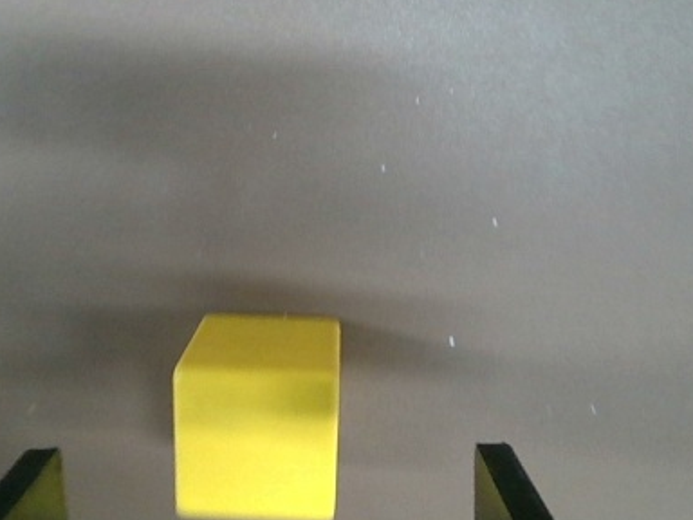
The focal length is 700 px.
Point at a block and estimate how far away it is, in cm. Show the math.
Pixel: (258, 378)
Edges: (174, 418), (338, 418)
Span in pixels = 338 - 174 = 164 px
Actual span: about 4.9 cm
Distance from the camera = focal length * actual span / span in pixels = 700 * 4.9 / 164 = 20.9 cm
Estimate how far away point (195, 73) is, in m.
0.235
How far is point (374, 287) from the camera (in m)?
0.245
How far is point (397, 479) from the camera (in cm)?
25.9
